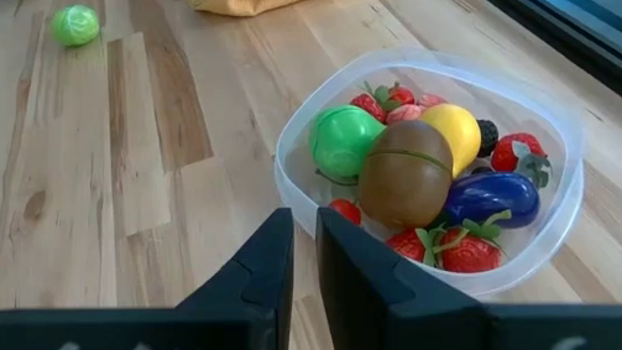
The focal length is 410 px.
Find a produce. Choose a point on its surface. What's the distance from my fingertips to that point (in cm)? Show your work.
Where the fingertips would meet: at (311, 227), depth ≈ 10.9 cm
Produce: at (445, 116), depth ≈ 26.6 cm
Forward = object depth - fingertip depth = 26.6 - 10.9 = 15.7 cm
Right of the fingertips ≈ 10.4 cm
Down from the fingertips ≈ -4.6 cm
Total distance = √(forward² + right² + down²) = √(15.7² + 10.4² + (-4.6)²) = 19.4 cm
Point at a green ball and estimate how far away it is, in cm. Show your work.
Position in the image: (74, 22)
Edge pixels: (53, 32), (96, 18)
Apparent size = √((96 - 53)² + (32 - 18)²) = 45 px
Actual size ≈ 5.2 cm
Distance = focal length · actual size / apparent size = 410 · 5.2 / 45 = 47.4 cm
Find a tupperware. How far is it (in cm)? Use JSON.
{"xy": [498, 97], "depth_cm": 29.9}
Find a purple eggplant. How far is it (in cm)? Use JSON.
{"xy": [484, 193], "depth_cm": 23.9}
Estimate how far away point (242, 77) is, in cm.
40.2
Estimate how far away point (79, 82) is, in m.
0.439
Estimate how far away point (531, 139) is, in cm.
26.1
